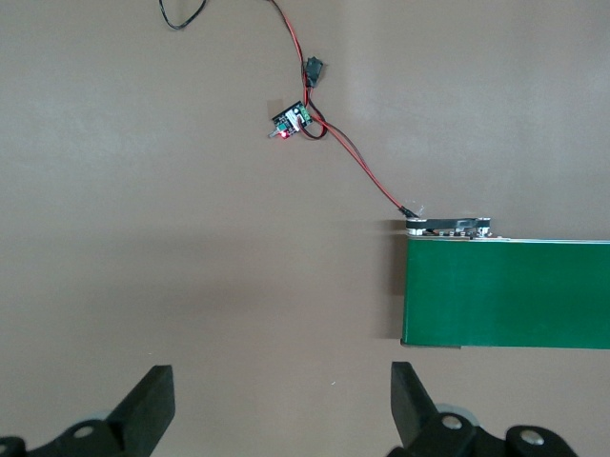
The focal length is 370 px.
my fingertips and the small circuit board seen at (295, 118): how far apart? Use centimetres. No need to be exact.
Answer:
about 43 cm
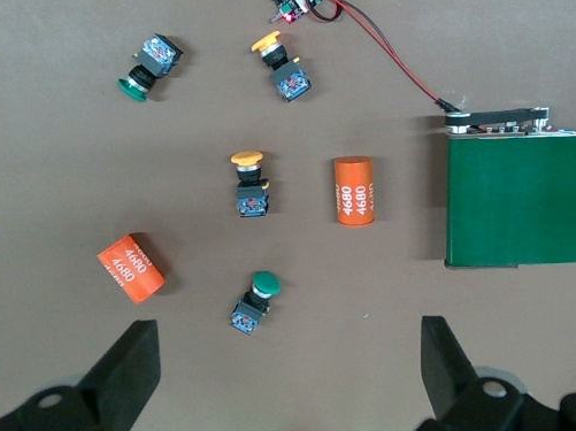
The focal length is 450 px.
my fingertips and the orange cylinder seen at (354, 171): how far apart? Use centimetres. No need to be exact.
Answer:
about 36 cm
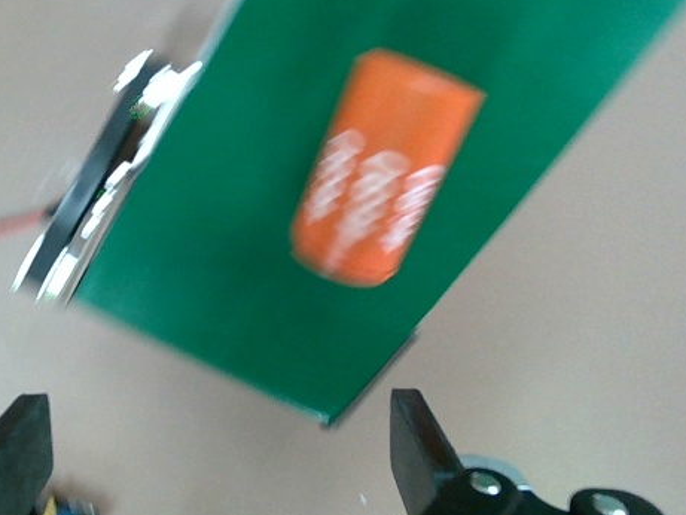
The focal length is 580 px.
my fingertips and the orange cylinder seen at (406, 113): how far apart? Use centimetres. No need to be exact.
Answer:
about 11 cm
